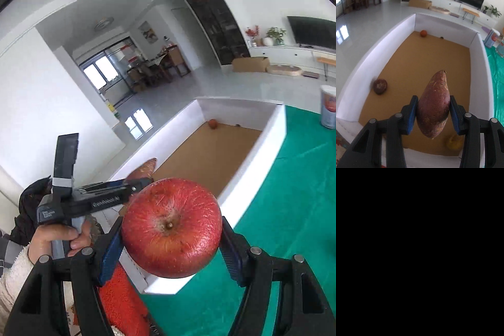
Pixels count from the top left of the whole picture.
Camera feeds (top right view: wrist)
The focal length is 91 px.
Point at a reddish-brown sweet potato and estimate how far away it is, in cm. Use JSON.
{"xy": [434, 105], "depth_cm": 9.3}
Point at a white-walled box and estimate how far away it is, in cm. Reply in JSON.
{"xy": [482, 68], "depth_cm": 22.8}
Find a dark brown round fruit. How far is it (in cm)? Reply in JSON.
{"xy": [380, 86], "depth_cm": 21.0}
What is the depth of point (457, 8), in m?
2.04
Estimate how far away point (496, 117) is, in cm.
23.2
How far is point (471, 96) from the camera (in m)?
0.24
